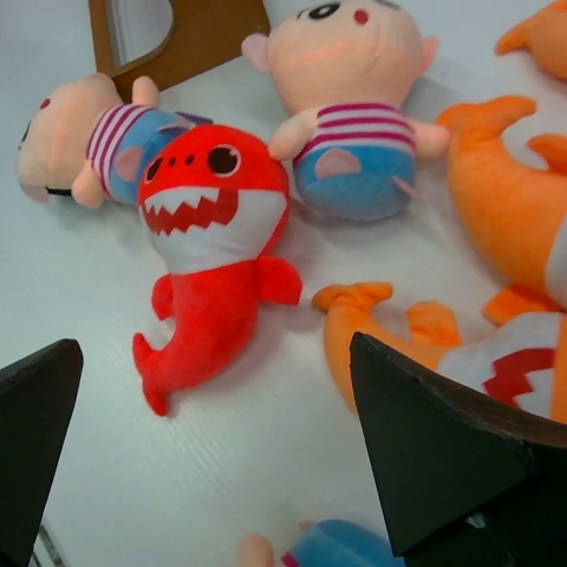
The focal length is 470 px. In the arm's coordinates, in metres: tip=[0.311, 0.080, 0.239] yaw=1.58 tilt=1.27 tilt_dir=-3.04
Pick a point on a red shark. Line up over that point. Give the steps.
Red shark: at (213, 191)
Where the gripper would land: (312, 419)
Gap right in the image ≈ -0.042 m
Gap up in the image ≈ 0.138 m
Image right, in the arm's axes = (cos(yaw), sin(yaw)) = (cos(1.58), sin(1.58)) = (-0.009, 1.000)
Image up, in the arm's axes = (-sin(yaw), cos(yaw)) = (-1.000, -0.009)
Move = gap right × image right + gap up × image up = -0.042 × (-0.009, 1.000) + 0.138 × (-1.000, -0.009) = (-0.138, -0.043) m
Goal = tip + move = (0.311, 0.080) + (-0.138, -0.043) = (0.173, 0.037) m
Distance to move = √((-0.138)² + (-0.043)²) = 0.145 m
Lined up before moving (within 0.02 m)? 0.145 ≥ 0.02, so no
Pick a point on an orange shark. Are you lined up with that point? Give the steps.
Orange shark: at (541, 365)
Where the gripper would land: (312, 419)
Gap right in the image ≈ 0.126 m
Gap up in the image ≈ 0.010 m
Image right, in the arm's axes = (cos(yaw), sin(yaw)) = (cos(1.58), sin(1.58)) = (-0.009, 1.000)
Image up, in the arm's axes = (-sin(yaw), cos(yaw)) = (-1.000, -0.009)
Move = gap right × image right + gap up × image up = 0.126 × (-0.009, 1.000) + 0.010 × (-1.000, -0.009) = (-0.011, 0.126) m
Goal = tip + move = (0.311, 0.080) + (-0.011, 0.126) = (0.300, 0.206) m
Distance to move = √((-0.011)² + 0.126²) = 0.126 m
Lined up (within 0.02 m)? 0.126 ≥ 0.02, so no
